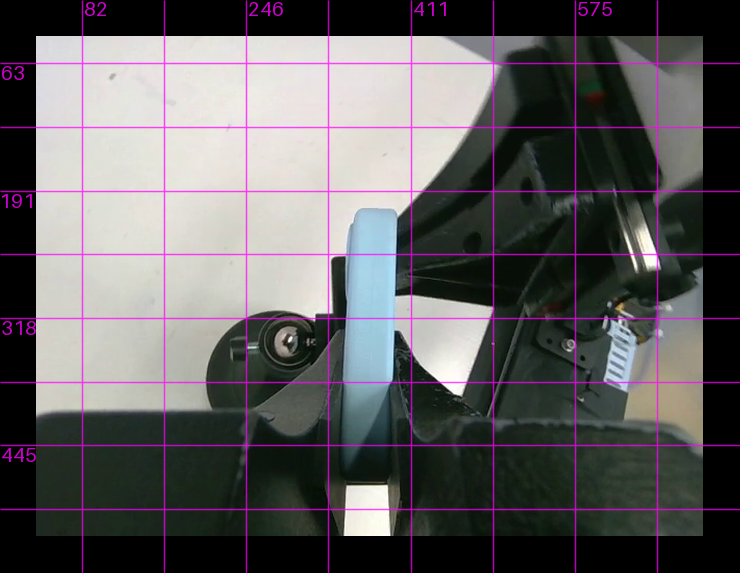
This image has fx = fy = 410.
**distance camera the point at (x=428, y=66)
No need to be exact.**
486 mm, roughly.

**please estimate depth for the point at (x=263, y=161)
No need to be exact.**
419 mm.

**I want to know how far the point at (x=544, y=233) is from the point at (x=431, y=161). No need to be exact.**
My estimate is 339 mm.

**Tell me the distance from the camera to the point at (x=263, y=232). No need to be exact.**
Roughly 398 mm.

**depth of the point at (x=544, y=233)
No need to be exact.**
Looks like 135 mm.

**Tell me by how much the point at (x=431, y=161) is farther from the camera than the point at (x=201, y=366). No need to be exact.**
Something like 95 mm.

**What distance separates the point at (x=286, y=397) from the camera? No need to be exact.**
Close to 87 mm.

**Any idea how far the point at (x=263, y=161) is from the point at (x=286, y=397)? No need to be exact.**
It comes to 379 mm.

